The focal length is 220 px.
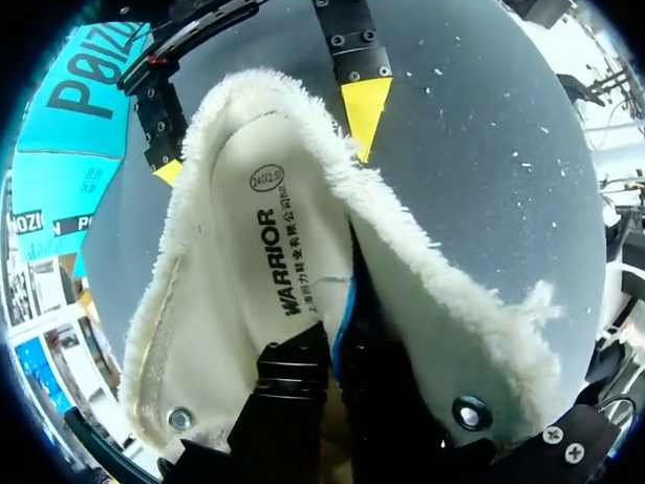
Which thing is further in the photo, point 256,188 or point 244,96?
point 256,188

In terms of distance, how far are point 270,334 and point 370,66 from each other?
0.400 ft

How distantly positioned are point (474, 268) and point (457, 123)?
8.0cm

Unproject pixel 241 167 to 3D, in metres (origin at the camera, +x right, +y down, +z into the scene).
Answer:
(-0.040, -0.036, 0.099)

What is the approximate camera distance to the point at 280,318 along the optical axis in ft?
0.331

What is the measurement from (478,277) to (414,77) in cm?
11.9

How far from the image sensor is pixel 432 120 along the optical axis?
0.094m

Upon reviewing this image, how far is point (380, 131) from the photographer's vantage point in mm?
101

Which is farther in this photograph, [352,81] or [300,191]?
[300,191]

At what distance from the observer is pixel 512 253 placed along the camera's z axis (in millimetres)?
91

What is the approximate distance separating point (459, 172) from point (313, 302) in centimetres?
9.8

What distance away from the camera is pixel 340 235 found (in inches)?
3.79

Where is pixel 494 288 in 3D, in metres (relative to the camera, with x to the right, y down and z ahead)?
(0.097, 0.026, 0.096)

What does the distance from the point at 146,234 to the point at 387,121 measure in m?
0.201

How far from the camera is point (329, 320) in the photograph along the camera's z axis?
3.73 inches

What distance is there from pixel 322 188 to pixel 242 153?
0.141 feet

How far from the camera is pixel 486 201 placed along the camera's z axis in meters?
0.092

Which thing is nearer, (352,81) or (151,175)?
(352,81)

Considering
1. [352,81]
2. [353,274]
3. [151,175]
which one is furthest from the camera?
[151,175]

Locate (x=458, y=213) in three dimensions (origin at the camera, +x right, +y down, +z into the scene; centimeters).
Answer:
(6.9, -1.5, 9.7)

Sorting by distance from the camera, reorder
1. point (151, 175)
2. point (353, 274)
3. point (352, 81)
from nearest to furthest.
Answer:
point (352, 81)
point (353, 274)
point (151, 175)

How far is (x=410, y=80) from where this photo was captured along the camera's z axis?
9.3 centimetres

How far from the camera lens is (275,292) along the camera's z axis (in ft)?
0.332
